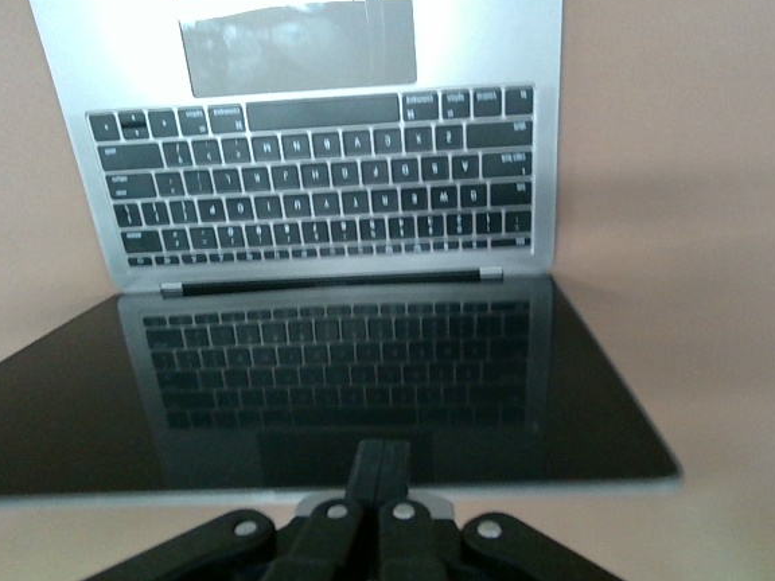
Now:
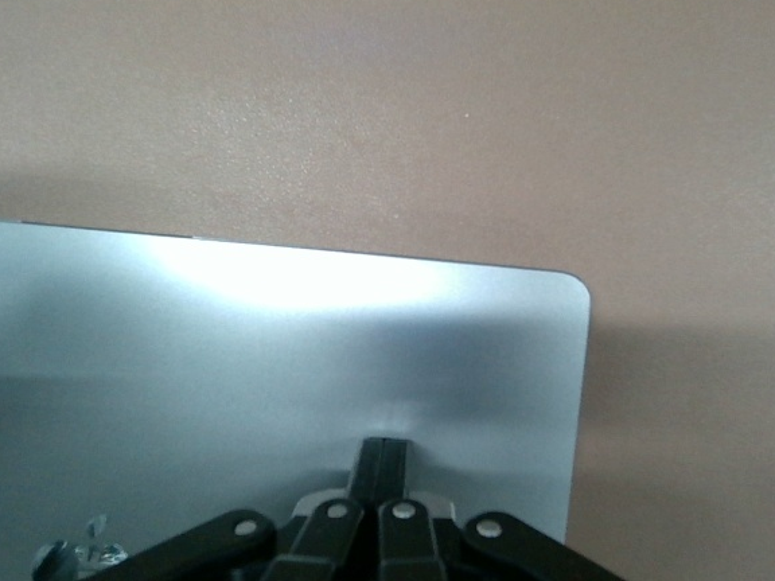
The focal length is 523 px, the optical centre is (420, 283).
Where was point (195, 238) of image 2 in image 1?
out of view
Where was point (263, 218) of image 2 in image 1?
out of view
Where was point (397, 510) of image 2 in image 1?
on the gripper
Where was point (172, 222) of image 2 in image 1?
out of view
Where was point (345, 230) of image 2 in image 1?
out of view
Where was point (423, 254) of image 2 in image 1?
out of view
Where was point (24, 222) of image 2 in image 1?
out of view
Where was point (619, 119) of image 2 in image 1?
out of view
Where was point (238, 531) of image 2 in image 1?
on the gripper
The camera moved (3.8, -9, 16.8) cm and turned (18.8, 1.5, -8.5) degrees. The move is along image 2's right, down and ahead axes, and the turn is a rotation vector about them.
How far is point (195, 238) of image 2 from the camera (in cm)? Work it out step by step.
In image 1: out of view, so can't triangulate
Depth by eye: about 16.1 cm
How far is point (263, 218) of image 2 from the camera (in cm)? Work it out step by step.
In image 1: out of view, so can't triangulate
Depth by eye: about 16.7 cm
